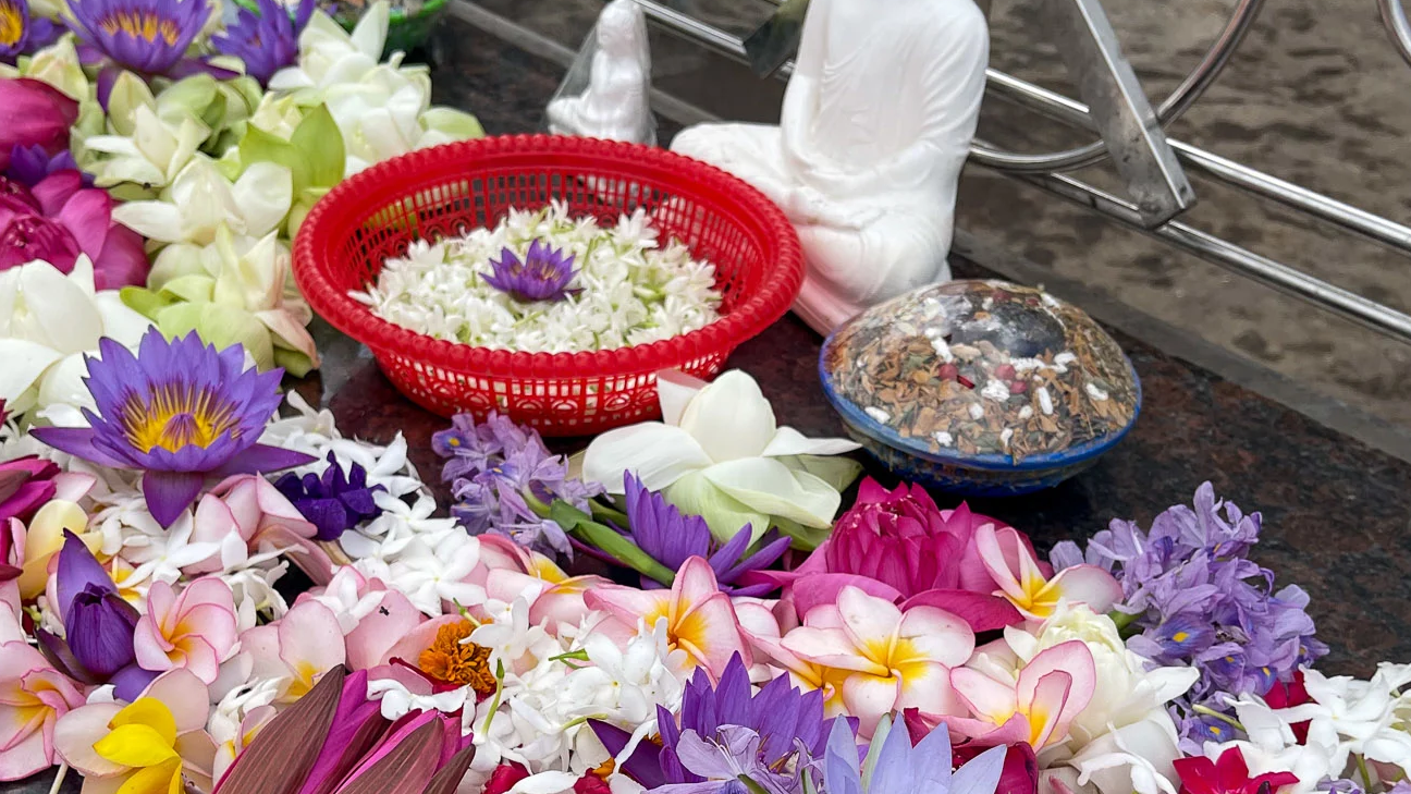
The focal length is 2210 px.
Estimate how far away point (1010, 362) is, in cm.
91.7
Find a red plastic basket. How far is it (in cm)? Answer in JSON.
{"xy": [531, 183], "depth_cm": 110.0}
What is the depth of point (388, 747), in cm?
75.1
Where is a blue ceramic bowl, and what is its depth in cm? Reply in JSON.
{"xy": [991, 337], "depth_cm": 92.2}
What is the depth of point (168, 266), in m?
1.038
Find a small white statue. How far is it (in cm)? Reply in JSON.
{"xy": [879, 87], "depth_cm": 104.0}
